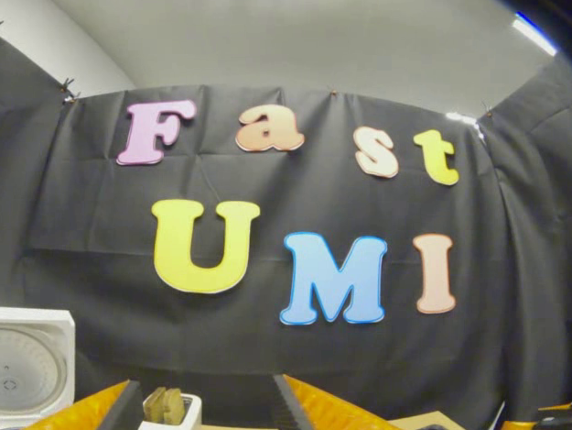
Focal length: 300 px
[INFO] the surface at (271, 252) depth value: 91 centimetres.
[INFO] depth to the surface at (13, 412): 22 centimetres.
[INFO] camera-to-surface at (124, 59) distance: 201 centimetres.
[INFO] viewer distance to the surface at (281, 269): 89 centimetres.
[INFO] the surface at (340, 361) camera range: 81 centimetres.
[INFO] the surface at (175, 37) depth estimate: 188 centimetres.
